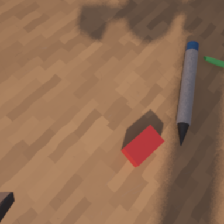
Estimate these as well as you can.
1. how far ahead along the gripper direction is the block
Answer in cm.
12.9 cm.
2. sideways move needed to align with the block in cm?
Right 2.2 cm.
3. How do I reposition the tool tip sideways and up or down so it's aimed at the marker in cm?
Right 8.1 cm; up 1.1 cm.
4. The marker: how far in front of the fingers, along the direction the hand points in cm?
18.0 cm.
